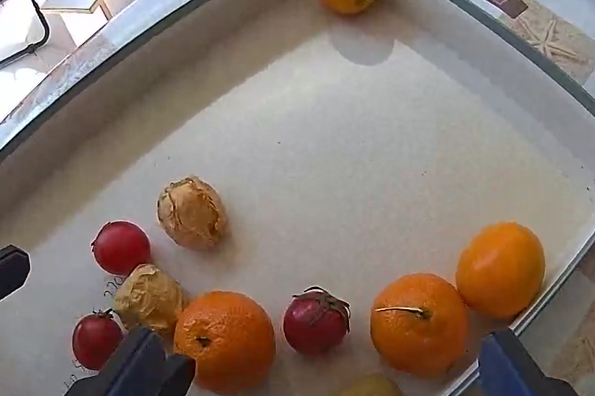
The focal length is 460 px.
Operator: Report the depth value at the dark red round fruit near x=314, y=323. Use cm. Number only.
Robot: 15.6
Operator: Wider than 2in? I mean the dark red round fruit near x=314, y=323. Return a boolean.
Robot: false
